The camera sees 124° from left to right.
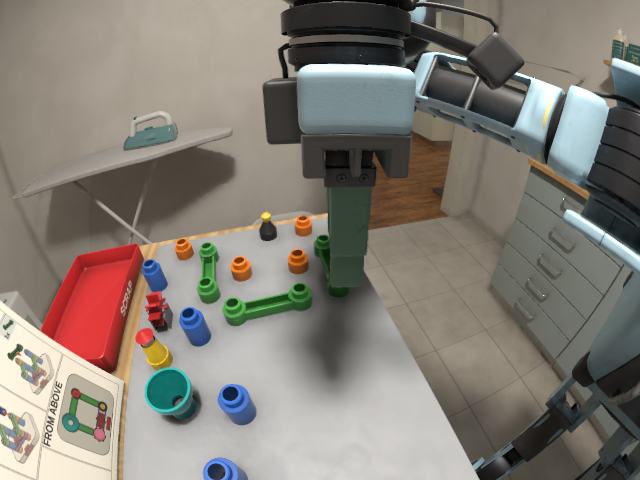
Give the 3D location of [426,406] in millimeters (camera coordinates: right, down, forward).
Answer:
(122, 190, 284)

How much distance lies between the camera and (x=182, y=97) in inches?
50.67

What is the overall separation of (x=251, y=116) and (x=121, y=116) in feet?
2.391

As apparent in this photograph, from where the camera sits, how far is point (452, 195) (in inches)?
84.82

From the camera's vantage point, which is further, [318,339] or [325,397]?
[318,339]

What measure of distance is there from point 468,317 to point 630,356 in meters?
1.341

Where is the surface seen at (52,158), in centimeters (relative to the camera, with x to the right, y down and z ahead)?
(-157.8, -48.1, 118.1)

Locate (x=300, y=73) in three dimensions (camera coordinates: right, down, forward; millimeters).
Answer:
(-7, -63, 100)

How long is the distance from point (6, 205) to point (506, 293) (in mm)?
3041

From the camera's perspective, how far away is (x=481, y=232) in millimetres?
2065

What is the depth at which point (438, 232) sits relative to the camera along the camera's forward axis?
6.804 ft

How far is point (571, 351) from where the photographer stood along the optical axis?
91.5 cm

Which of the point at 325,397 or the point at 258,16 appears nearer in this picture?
the point at 325,397

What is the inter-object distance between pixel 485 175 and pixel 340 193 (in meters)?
2.322

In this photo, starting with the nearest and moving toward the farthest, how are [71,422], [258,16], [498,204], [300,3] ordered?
[300,3] → [71,422] → [258,16] → [498,204]

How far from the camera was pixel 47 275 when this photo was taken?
4.862ft

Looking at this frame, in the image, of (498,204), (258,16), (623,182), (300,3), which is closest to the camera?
(300,3)

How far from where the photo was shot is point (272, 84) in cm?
13.5

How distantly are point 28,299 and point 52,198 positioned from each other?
69.1 cm

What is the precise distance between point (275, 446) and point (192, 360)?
0.159 m

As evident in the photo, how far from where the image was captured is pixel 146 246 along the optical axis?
22.05 inches

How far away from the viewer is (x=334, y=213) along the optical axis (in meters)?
0.153
